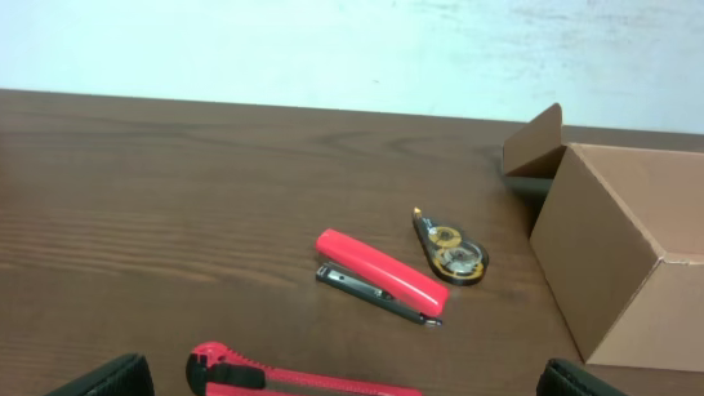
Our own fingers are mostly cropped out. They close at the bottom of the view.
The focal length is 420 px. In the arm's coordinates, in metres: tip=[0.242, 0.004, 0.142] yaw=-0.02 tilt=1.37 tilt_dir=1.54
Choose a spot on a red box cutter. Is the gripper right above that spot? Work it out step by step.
Red box cutter: at (231, 381)
Going straight down, the gripper lands: below the image
Error right in the image: about -0.058 m
Error up in the image: about 0.087 m
Image right, in the arm's axes = (cos(yaw), sin(yaw)) = (cos(-0.02), sin(-0.02)) = (1.000, -0.020)
Image up, in the arm's axes = (-sin(yaw), cos(yaw)) = (0.020, 1.000)
Move = error right * image right + error up * image up = -0.058 * (1.000, -0.020) + 0.087 * (0.020, 1.000) = (-0.056, 0.088) m
Target = tip + move = (0.242, 0.004) + (-0.056, 0.088) = (0.186, 0.092) m
Length of the move = sqrt((-0.056)^2 + 0.088^2) = 0.104 m
Lined up (within 0.02 m)? 0.104 >= 0.02, so no
